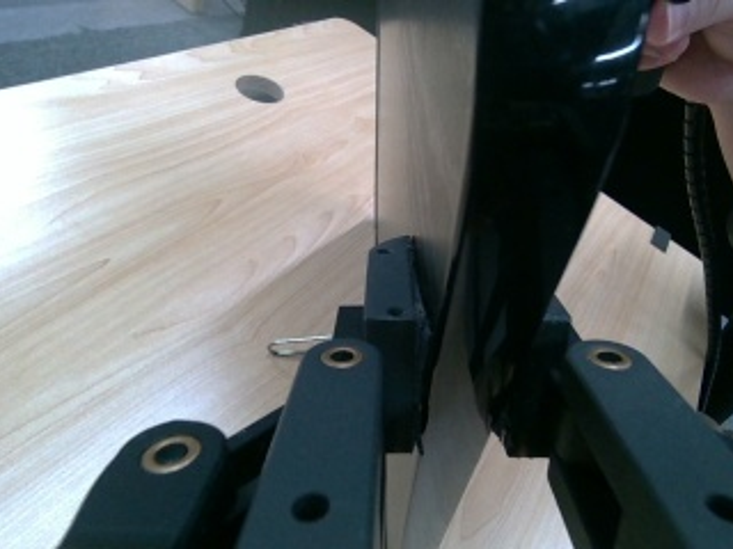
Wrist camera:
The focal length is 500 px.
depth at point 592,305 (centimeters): 46.1
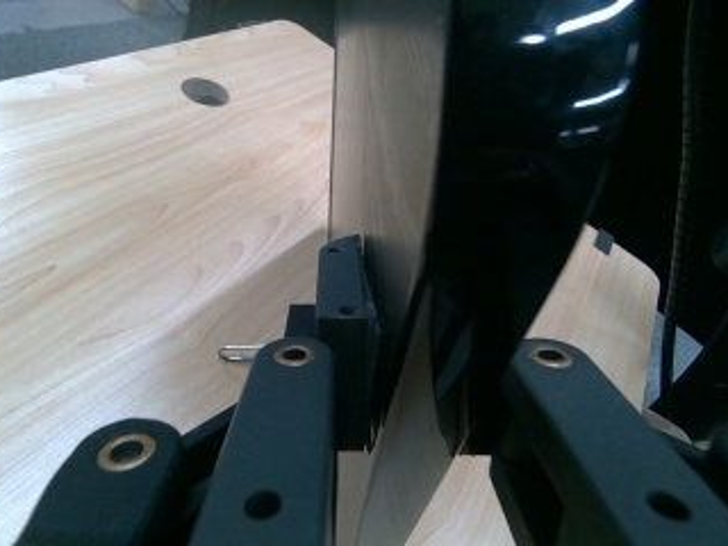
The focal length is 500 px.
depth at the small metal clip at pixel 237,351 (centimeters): 32.5
